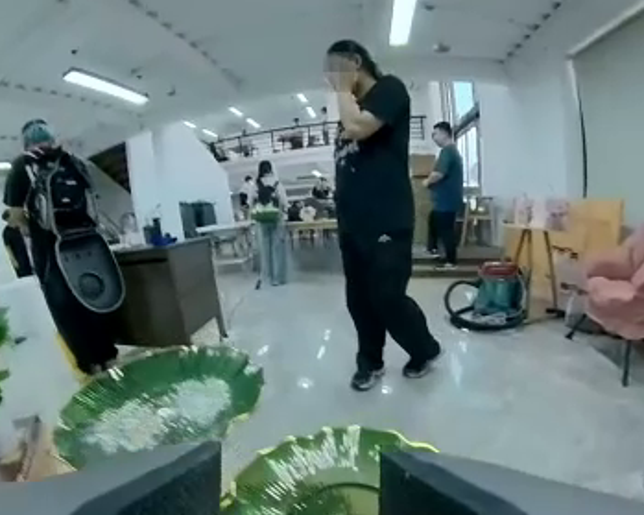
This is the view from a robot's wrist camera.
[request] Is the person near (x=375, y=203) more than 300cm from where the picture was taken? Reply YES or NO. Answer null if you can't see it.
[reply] NO
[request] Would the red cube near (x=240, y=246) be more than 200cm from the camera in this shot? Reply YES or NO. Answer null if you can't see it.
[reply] null
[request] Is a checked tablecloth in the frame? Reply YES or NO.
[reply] NO
